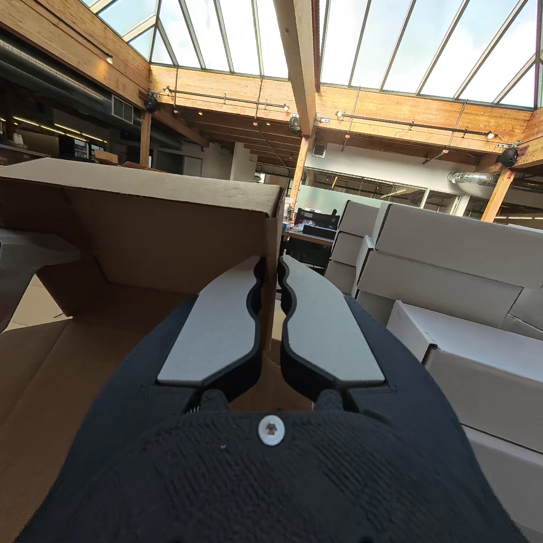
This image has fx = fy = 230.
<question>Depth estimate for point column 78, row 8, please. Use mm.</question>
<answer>4482 mm</answer>
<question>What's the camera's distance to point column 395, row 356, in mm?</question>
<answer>70 mm</answer>
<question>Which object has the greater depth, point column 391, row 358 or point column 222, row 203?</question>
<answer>point column 222, row 203</answer>
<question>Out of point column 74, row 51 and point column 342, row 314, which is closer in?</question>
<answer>point column 342, row 314</answer>
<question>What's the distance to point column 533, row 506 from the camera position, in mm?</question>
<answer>158 mm</answer>
